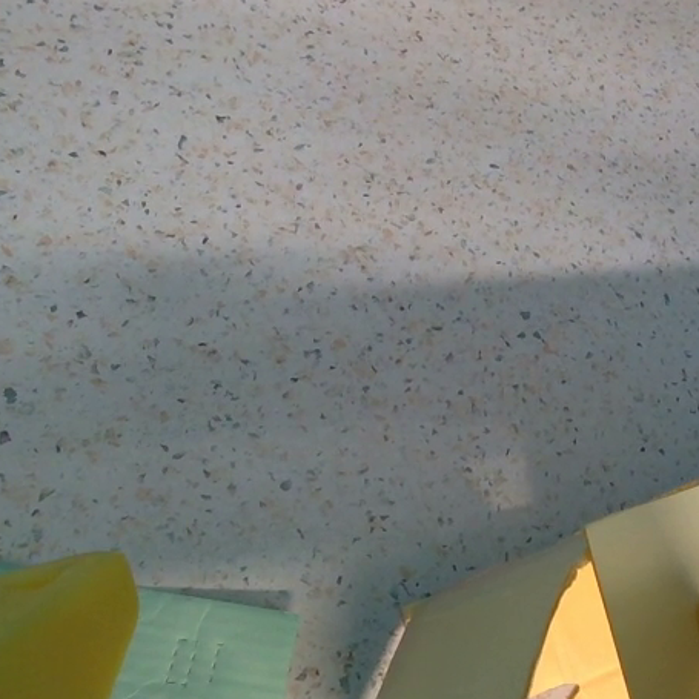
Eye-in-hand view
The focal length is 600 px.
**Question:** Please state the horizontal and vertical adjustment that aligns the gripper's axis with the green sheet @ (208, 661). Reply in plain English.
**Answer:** To line the gripper up with the green sheet @ (208, 661) in its own frame, it should move 5.4 cm left and 6.6 cm down.

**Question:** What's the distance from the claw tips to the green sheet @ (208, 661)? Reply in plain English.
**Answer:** The separation between the fingertips and the green sheet @ (208, 661) measures 9.3 cm.

